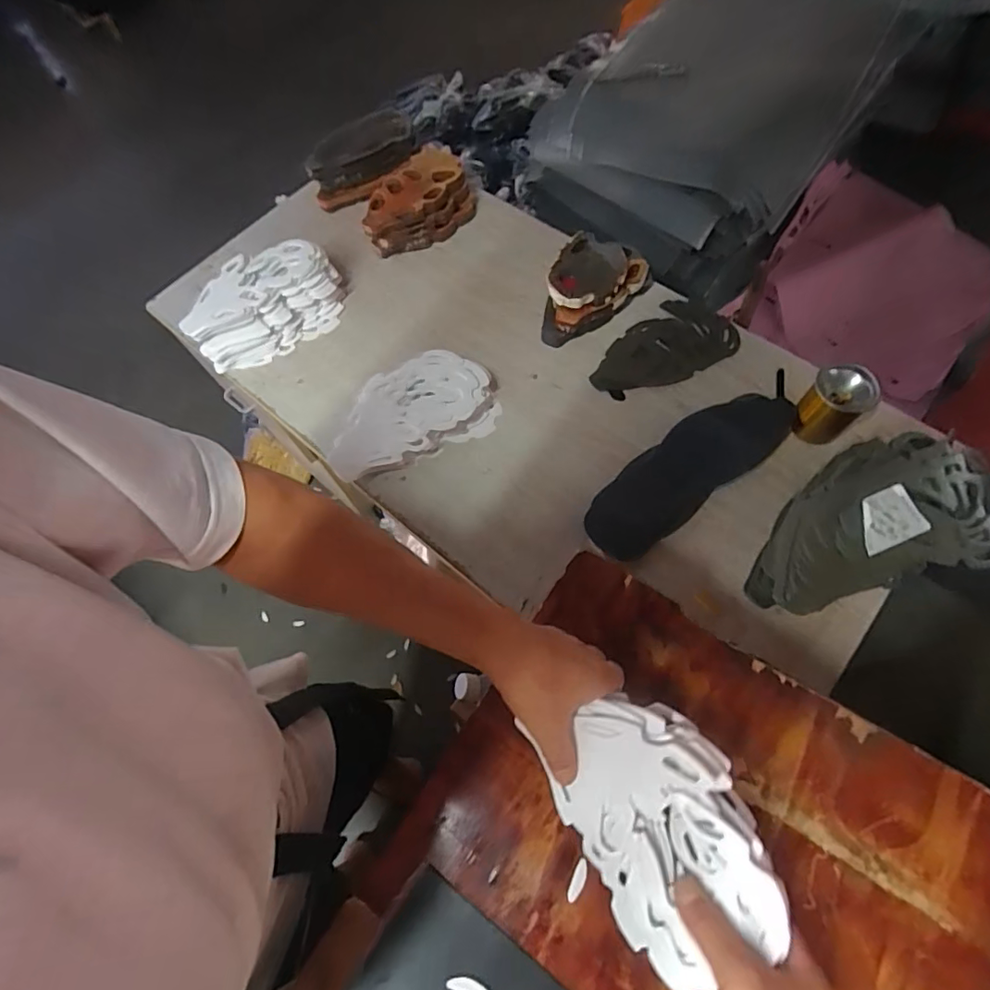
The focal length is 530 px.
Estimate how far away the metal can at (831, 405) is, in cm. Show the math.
Endpoints: (794, 435), (872, 373)
Physical size ≈ 13.5 cm
Size in pixels = √((872 - 794)² + (435 - 373)²) = 100 px
Distance from the camera = focal length × physical size / size in pixels = 530 × 13.5 / 100 = 71.5 cm
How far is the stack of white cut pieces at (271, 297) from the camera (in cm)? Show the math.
Endpoints: (187, 338), (331, 263)
Physical size ≈ 26.3 cm
Size in pixels = √((331 - 187)² + (338 - 263)²) = 162 px
Distance from the camera = focal length × physical size / size in pixels = 530 × 26.3 / 162 = 86.0 cm
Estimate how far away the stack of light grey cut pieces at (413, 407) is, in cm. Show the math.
Endpoints: (328, 450), (497, 389)
Physical size ≈ 26.0 cm
Size in pixels = √((497 - 328)² + (450 - 389)²) = 180 px
Distance from the camera = focal length × physical size / size in pixels = 530 × 26.0 / 180 = 76.6 cm
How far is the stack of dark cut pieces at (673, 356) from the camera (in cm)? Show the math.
Endpoints: (592, 386), (725, 317)
Physical size ≈ 22.9 cm
Size in pixels = √((725 - 592)² + (386 - 317)²) = 150 px
Distance from the camera = focal length × physical size / size in pixels = 530 × 22.9 / 150 = 80.9 cm
